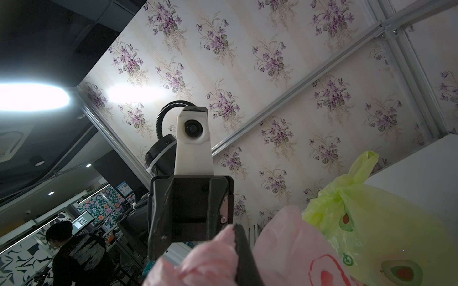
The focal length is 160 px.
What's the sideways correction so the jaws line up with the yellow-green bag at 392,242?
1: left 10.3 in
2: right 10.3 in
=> 2: right 10.3 in
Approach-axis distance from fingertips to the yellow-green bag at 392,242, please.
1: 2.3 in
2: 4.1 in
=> 2: 4.1 in
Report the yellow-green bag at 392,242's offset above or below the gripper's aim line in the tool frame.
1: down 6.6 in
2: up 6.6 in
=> 1: down 6.6 in
